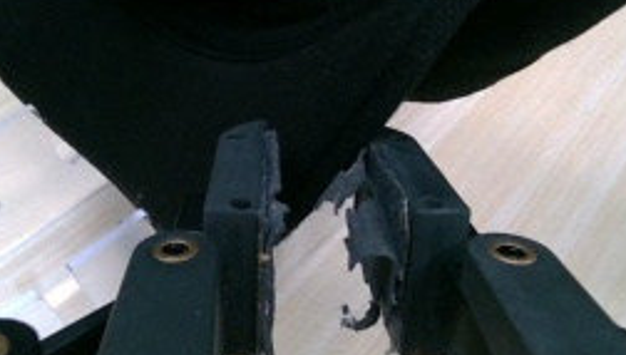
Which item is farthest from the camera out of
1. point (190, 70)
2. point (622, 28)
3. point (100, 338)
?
point (622, 28)

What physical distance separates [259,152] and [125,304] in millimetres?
42

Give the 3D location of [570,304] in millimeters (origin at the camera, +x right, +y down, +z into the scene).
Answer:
(29, 14, 65)

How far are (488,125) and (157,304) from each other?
0.285m

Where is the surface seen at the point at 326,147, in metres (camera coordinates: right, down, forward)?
(0.002, -0.006, 0.101)

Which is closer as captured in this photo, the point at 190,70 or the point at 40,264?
the point at 190,70

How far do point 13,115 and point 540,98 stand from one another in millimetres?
291

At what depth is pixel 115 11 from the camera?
0.566ft

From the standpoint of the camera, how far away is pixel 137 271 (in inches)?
2.61

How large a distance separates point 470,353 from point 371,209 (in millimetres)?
27

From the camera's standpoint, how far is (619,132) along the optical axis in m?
0.327

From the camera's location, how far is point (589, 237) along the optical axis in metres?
0.278

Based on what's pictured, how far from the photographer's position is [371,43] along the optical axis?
9.5 centimetres

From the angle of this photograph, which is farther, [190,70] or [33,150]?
[33,150]

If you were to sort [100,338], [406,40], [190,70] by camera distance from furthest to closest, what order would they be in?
1. [190,70]
2. [406,40]
3. [100,338]

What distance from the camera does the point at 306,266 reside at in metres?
0.246

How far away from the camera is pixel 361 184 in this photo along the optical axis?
10.0cm

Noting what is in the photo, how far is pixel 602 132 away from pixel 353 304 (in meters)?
0.191

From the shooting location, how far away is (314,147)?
0.341 ft

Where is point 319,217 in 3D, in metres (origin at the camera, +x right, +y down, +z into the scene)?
(0.002, 0.019, 0.264)

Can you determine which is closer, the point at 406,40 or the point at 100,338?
the point at 100,338

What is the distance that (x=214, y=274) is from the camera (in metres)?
0.067

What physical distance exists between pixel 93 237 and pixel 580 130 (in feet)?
0.898
